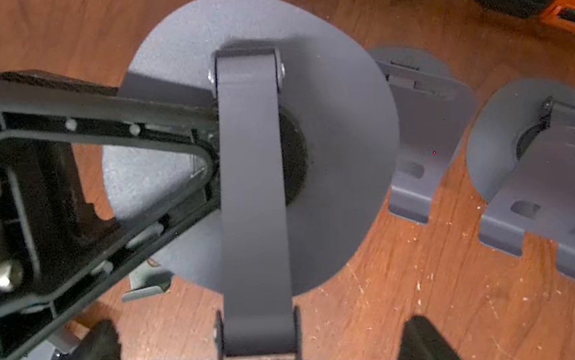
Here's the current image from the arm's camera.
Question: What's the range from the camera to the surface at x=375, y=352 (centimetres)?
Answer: 28.8 cm.

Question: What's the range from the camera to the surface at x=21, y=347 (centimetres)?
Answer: 12.2 cm.

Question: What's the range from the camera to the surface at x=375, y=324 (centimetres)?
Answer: 28.8 cm.

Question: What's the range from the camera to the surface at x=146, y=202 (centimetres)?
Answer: 13.6 cm.

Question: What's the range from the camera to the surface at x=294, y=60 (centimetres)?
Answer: 12.4 cm.

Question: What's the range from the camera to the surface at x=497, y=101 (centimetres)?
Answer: 28.0 cm.

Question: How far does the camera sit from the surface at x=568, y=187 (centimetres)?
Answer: 21.6 cm.

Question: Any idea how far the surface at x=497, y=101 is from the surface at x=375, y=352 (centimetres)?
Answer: 15.6 cm.

